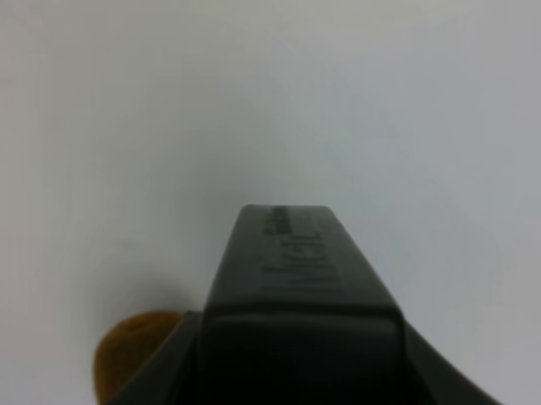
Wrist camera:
[INFO] d(the kiwi near <136, 358>, the point at <478, 233>): 156 mm.
[INFO] range to the point at <427, 263>: 228 mm.
[INFO] distance from camera to the kiwi near <136, 358>: 220 mm.
[INFO] measured depth of the point at <41, 136>: 235 mm.
[INFO] camera depth of the point at <478, 233>: 223 mm.
[INFO] depth to the point at <401, 261>: 229 mm.
